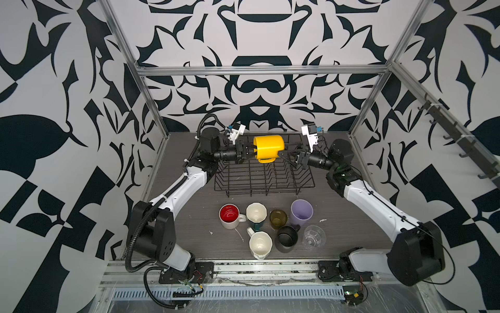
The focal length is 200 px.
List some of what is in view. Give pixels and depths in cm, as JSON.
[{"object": "cream faceted cup teal base", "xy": [256, 214], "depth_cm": 87.8}, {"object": "cream ceramic mug", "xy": [260, 243], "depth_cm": 81.1}, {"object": "amber glass cup", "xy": [278, 218], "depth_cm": 87.6}, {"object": "clear glass cup", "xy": [314, 237], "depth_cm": 83.1}, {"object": "black mug", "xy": [285, 240], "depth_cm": 82.9}, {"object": "lilac plastic cup", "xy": [301, 209], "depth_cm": 81.4}]
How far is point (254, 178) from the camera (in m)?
1.026
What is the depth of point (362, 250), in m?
0.630
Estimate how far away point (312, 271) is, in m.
0.766
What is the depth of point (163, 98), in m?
1.099
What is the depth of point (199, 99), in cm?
110.3
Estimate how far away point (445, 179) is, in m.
0.686
